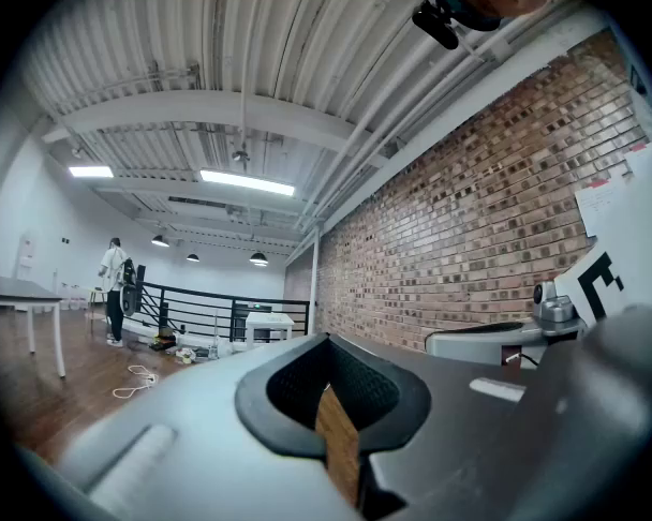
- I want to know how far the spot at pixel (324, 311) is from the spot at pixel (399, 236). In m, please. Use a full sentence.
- A string stretched from the spot at pixel (324, 311) to the spot at pixel (399, 236) would measure 1.98 m.
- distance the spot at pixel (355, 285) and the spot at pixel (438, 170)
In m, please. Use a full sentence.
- In the real scene, the spot at pixel (355, 285) and the spot at pixel (438, 170) are separated by 1.52 m, point to point.
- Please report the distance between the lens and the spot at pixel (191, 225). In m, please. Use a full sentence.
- As far as I can tell, the spot at pixel (191, 225) is 3.91 m from the camera.
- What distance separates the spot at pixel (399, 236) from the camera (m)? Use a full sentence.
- The camera is separated from the spot at pixel (399, 236) by 1.41 m.
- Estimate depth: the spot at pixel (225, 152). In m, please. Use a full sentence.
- From the viewpoint of this photo, the spot at pixel (225, 152) is 1.91 m away.
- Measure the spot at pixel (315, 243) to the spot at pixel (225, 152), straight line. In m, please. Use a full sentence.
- In the real scene, the spot at pixel (315, 243) and the spot at pixel (225, 152) are separated by 2.27 m, point to point.
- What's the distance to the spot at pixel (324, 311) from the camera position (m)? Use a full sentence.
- Measured from the camera, the spot at pixel (324, 311) is 2.86 m away.
